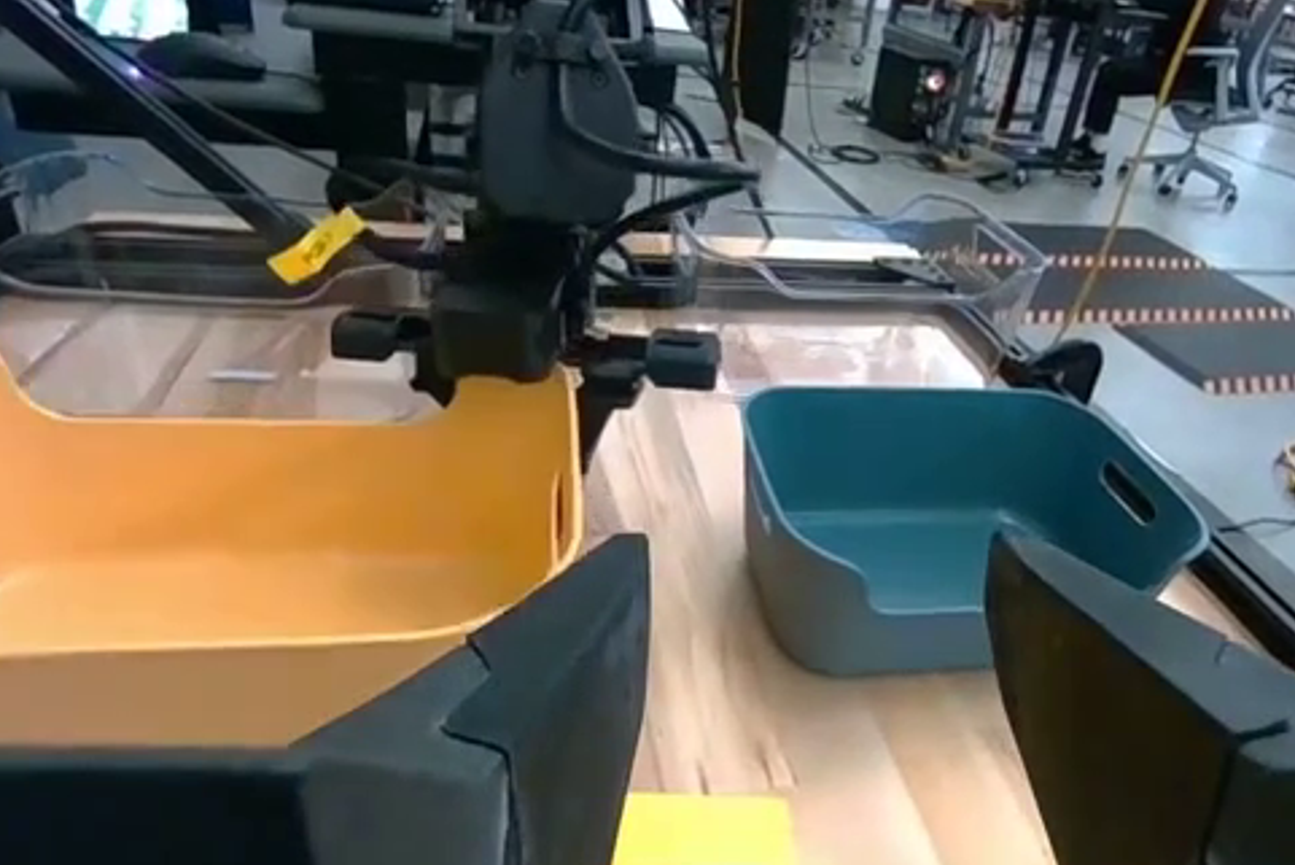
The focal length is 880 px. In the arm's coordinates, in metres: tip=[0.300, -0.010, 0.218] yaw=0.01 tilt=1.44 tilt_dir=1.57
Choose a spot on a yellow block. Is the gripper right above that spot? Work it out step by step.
Yellow block: at (704, 842)
Spot straight below the gripper: below the picture
Gap right in the picture ≈ -0.001 m
Gap up in the picture ≈ 0.104 m
Picture right, in the arm's axes = (cos(yaw), sin(yaw)) = (cos(0.01), sin(0.01)) = (1.000, 0.010)
Picture up, in the arm's axes = (-sin(yaw), cos(yaw)) = (-0.010, 1.000)
Move = gap right * picture right + gap up * picture up = -0.001 * (1.000, 0.010) + 0.104 * (-0.010, 1.000) = (-0.002, 0.104) m
New position = tip + move = (0.300, -0.010) + (-0.002, 0.104) = (0.298, 0.094) m
Length of the move = sqrt((-0.002)^2 + 0.104^2) = 0.104 m
Lined up (within 0.02 m)? 0.104 >= 0.02, so no
